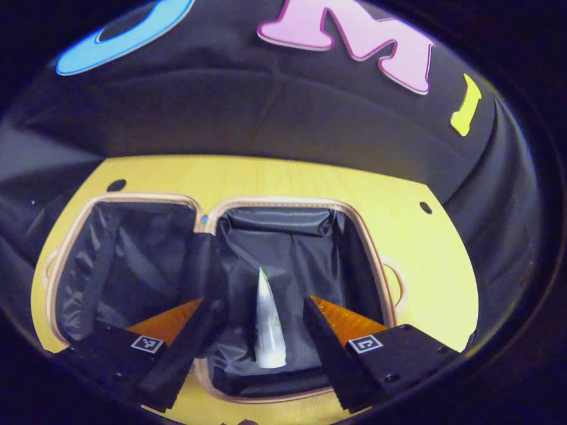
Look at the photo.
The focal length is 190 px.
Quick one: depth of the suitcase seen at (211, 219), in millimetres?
237 mm.
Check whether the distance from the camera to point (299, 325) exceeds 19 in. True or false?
False.
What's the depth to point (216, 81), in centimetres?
22.3 cm.
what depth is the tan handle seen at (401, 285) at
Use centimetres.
29.5 cm.
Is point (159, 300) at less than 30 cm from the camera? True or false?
True.
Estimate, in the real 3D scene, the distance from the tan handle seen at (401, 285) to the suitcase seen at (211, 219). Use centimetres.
37.0 cm.
